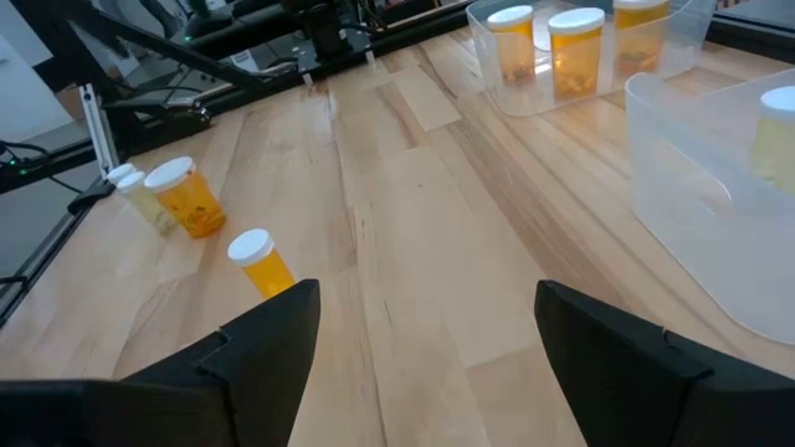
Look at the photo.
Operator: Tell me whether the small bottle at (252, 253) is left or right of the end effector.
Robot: left
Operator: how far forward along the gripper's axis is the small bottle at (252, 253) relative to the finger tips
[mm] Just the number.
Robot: 119
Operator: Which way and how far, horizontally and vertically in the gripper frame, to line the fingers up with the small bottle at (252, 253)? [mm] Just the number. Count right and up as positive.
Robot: -94, -42
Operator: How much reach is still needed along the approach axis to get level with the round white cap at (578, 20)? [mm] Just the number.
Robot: 278
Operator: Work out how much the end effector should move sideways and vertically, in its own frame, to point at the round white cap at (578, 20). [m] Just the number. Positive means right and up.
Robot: 0.141, 0.098
